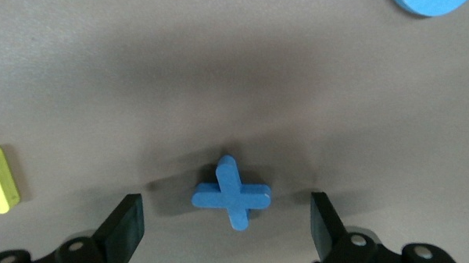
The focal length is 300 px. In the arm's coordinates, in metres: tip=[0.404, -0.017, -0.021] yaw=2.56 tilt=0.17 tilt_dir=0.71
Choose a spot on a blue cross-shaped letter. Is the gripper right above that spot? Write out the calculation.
Blue cross-shaped letter: pixel (234, 197)
Where the gripper would land: (227, 199)
Offset right in the picture ≈ 0.005 m
Offset up in the picture ≈ 0.015 m
Picture right, in the arm's axes = (cos(yaw), sin(yaw)) = (cos(2.56), sin(2.56)) = (-0.836, 0.549)
Picture up, in the arm's axes = (-sin(yaw), cos(yaw)) = (-0.549, -0.836)
Move = offset right · picture right + offset up · picture up = 0.005 · (-0.836, 0.549) + 0.015 · (-0.549, -0.836) = (-0.012, -0.010) m
Goal = tip + move = (0.404, -0.017) + (-0.012, -0.010) = (0.392, -0.027) m
Length of the move = √((-0.012)² + (-0.010)²) = 0.016 m
Lined up (within 0.02 m)? 0.016 < 0.02, so yes
